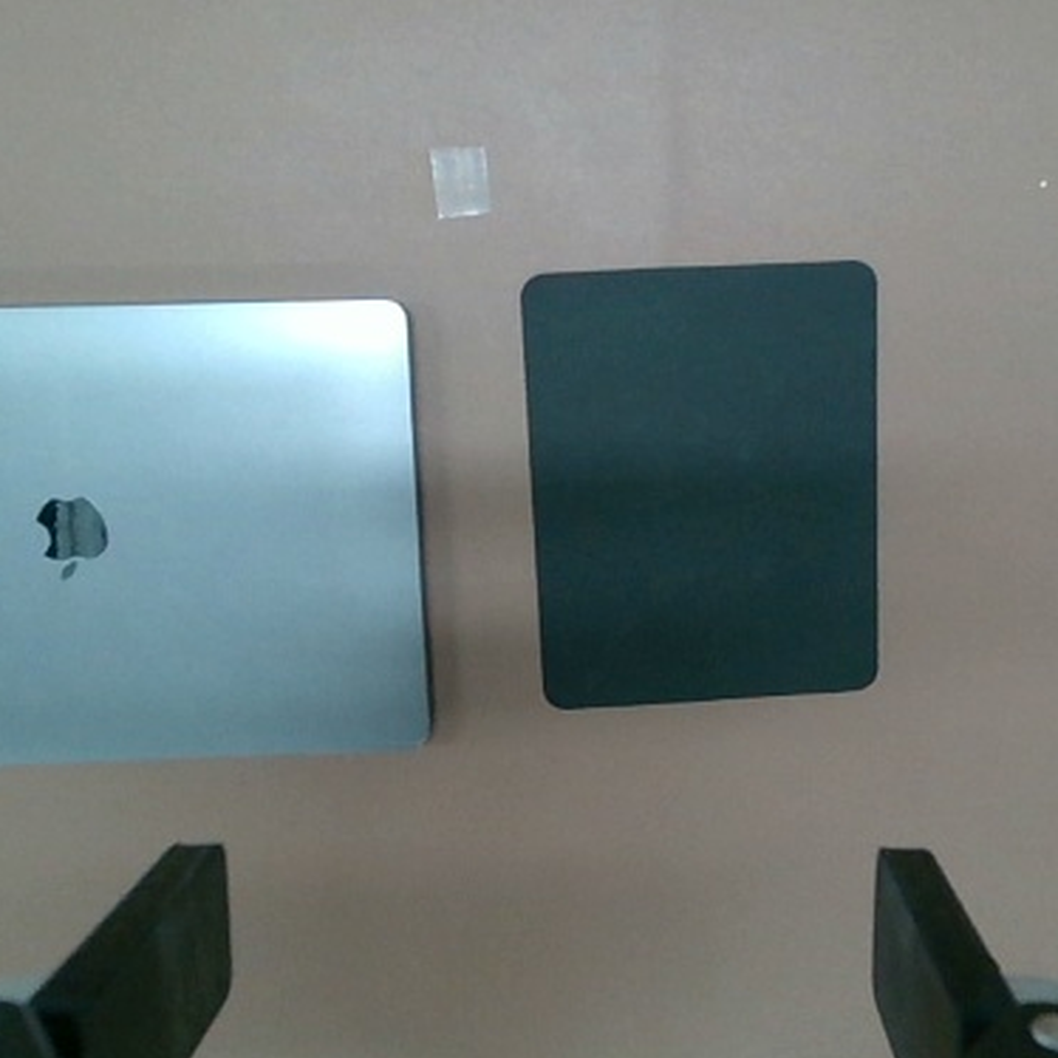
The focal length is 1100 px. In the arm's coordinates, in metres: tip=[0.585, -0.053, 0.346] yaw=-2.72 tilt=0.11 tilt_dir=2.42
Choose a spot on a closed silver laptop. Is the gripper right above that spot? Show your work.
Closed silver laptop: at (80, 533)
Where the gripper would land: (565, 453)
Error right in the picture ≈ -0.218 m
Error up in the picture ≈ -0.026 m
Picture right, in the arm's axes = (cos(yaw), sin(yaw)) = (cos(-2.72), sin(-2.72)) = (-0.912, -0.409)
Picture up, in the arm's axes = (-sin(yaw), cos(yaw)) = (0.409, -0.912)
Move = error right × picture right + error up × picture up = -0.218 × (-0.912, -0.409) + (-0.026) × (0.409, -0.912) = (0.188, 0.113) m
New position = tip + move = (0.585, -0.053) + (0.188, 0.113) = (0.773, 0.060) m
Length of the move = √(0.188² + 0.113²) = 0.219 m
Lined up (within 0.02 m)? 0.219 ≥ 0.02, so no
